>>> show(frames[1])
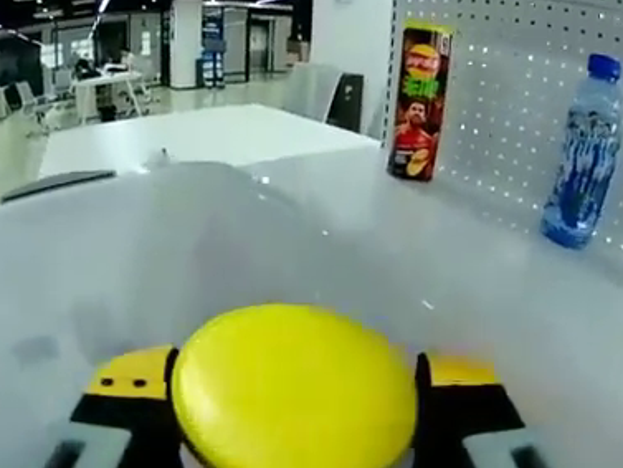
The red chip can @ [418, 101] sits 400 millimetres from the camera.
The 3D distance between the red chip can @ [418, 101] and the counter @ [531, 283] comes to 258 millimetres.
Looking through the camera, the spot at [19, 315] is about 222 millimetres away.
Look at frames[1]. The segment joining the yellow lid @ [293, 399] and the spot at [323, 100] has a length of 1612 millimetres.
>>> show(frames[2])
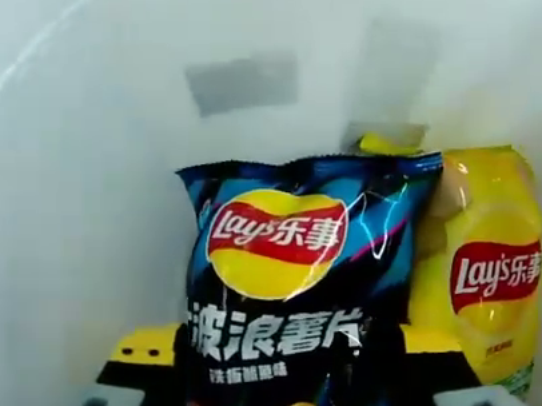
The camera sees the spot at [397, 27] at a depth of 86 millimetres.
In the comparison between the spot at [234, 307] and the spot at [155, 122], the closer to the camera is the spot at [234, 307].
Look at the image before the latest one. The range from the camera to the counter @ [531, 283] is 266 millimetres.
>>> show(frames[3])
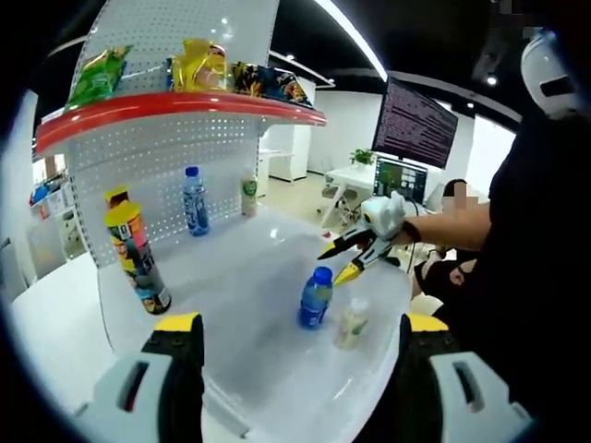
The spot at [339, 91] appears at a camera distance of 4353 millimetres.
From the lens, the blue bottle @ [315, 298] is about 405 millimetres away.
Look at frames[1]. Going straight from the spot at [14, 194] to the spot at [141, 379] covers 232 millimetres.
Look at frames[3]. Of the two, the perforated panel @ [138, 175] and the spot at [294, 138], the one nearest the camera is the perforated panel @ [138, 175].
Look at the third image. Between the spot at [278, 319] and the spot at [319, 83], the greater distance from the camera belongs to the spot at [319, 83].
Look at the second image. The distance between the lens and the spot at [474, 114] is 115 millimetres.
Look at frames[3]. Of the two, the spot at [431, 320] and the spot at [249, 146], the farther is the spot at [249, 146].
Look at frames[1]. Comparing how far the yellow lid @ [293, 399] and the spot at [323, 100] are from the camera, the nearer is the yellow lid @ [293, 399].
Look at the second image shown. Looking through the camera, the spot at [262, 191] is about 117 millimetres away.
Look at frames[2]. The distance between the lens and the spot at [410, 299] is 109 millimetres.
